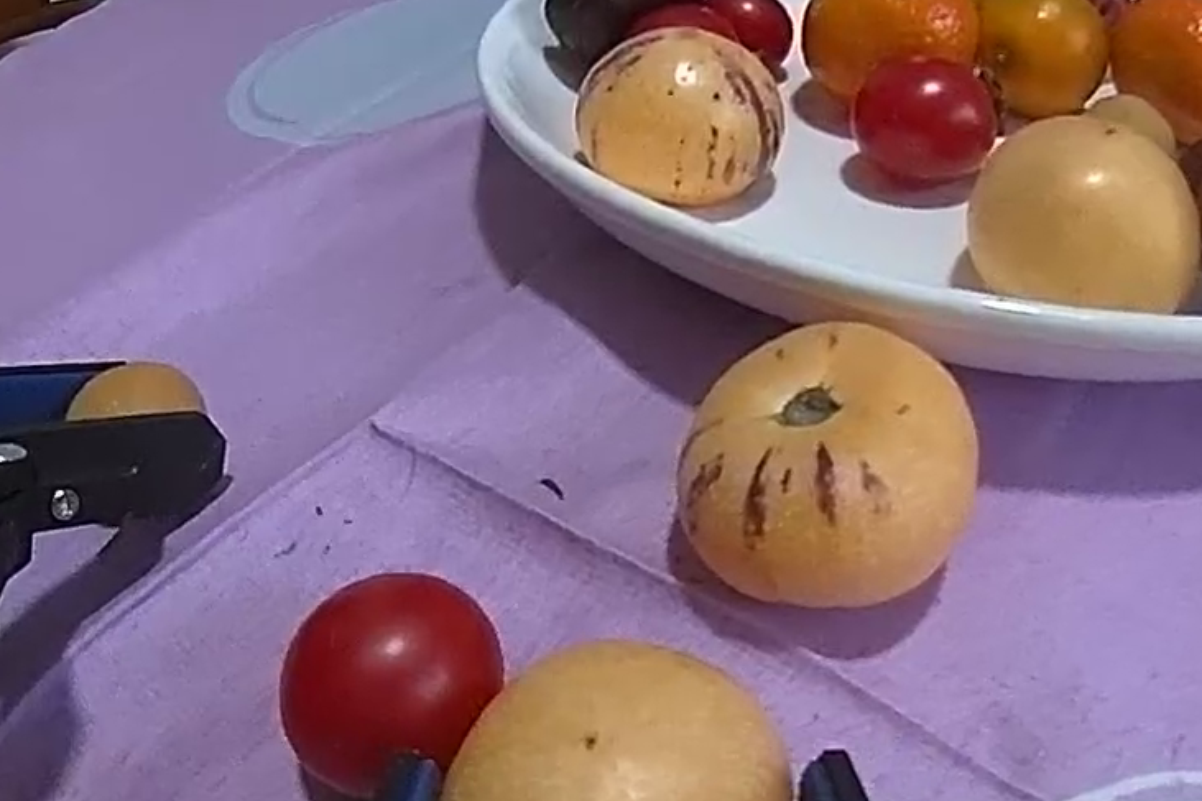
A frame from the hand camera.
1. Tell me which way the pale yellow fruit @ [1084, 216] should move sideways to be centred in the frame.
left
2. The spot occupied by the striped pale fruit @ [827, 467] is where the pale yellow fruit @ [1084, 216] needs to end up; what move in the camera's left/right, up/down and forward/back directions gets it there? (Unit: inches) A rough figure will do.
2 inches to the left, 2 inches down, 1 inch back
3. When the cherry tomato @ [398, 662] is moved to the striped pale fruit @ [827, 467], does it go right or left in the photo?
right
